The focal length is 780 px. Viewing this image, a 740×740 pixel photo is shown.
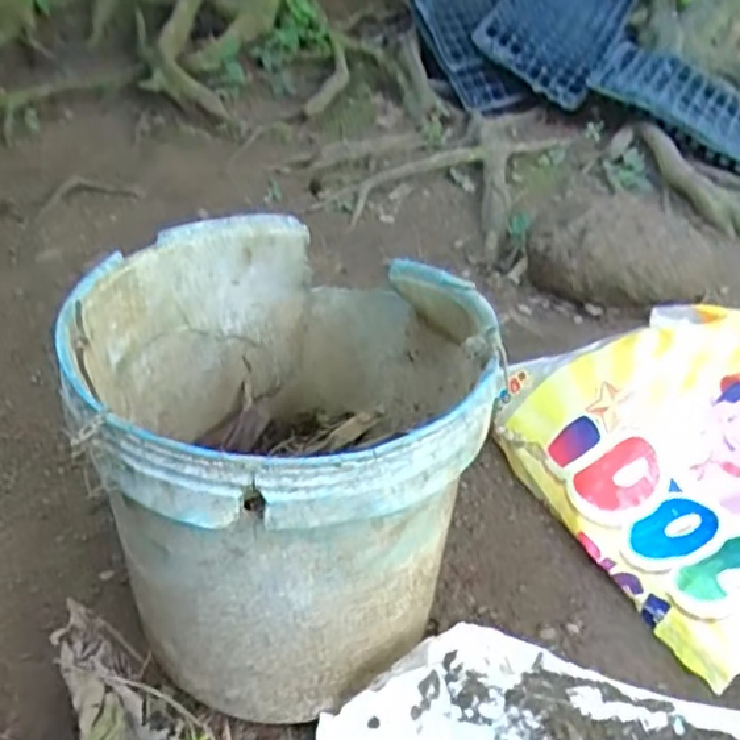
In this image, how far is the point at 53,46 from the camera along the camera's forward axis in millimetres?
1873

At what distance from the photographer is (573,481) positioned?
0.811 meters

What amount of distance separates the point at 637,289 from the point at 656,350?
0.319 metres

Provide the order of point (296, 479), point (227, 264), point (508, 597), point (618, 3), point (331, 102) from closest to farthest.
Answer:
point (296, 479) < point (227, 264) < point (508, 597) < point (331, 102) < point (618, 3)

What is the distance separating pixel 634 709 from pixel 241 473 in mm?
461

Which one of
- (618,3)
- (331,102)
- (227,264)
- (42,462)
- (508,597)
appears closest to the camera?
(227,264)

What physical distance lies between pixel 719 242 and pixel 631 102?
12.50 inches

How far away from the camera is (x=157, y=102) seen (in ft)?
5.006

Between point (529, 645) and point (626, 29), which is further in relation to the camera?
point (626, 29)

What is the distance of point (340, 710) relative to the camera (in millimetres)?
618

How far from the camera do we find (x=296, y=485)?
42.5cm

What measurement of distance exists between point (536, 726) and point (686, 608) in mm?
179

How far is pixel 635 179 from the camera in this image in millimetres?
1473

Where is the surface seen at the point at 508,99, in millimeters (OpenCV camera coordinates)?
(290, -565, 1630)

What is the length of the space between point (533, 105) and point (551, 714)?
1328mm

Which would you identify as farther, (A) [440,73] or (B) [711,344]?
(A) [440,73]

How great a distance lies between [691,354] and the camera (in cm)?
78.7

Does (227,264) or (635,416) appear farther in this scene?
(635,416)

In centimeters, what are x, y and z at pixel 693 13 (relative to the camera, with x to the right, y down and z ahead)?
(74.7, -82.3, 181.5)

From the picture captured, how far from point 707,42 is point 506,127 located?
656mm

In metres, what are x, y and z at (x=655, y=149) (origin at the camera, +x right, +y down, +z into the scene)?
(0.533, -0.413, 1.466)

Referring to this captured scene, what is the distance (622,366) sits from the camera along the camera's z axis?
2.633 ft

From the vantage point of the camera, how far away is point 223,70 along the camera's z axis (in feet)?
5.154
